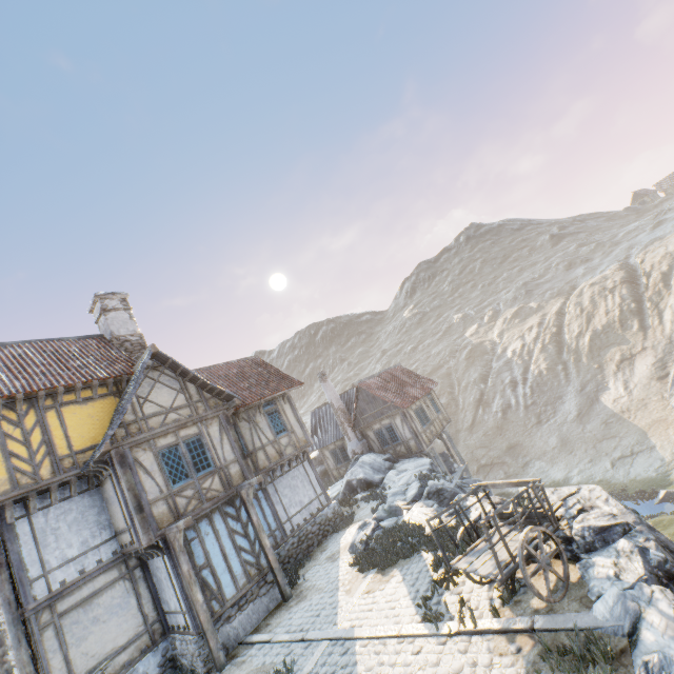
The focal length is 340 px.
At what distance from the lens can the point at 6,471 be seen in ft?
32.4

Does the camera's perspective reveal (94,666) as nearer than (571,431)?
Yes

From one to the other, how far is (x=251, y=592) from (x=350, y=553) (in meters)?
3.62

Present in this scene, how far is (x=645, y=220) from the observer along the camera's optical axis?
221ft

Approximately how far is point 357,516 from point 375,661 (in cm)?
966

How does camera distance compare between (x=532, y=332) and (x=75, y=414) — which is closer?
(x=75, y=414)

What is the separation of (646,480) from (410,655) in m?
26.8

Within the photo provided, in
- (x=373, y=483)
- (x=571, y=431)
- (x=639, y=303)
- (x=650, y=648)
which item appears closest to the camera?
(x=650, y=648)

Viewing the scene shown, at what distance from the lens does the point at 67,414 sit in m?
11.6

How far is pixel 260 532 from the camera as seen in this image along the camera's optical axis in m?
11.9

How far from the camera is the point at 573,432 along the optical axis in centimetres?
3353

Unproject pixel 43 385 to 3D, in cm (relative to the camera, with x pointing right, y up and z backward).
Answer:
(-988, -165, -1135)

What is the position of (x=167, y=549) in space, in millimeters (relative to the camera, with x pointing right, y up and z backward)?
(-5196, -6523, -10359)

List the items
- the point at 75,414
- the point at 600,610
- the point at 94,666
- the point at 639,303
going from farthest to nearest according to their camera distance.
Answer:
1. the point at 639,303
2. the point at 75,414
3. the point at 94,666
4. the point at 600,610

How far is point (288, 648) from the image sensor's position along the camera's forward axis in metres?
8.85

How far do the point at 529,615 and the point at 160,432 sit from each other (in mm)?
11206

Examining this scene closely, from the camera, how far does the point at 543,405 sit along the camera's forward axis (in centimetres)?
3925

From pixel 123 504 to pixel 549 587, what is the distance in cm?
1138

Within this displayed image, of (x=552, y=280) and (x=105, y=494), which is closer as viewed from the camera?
(x=105, y=494)

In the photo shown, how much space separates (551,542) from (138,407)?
1244 centimetres

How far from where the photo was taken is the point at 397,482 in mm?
17344

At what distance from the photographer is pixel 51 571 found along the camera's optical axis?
9.90 metres

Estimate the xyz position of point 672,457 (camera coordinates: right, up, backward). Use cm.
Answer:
(2383, -857, -2394)
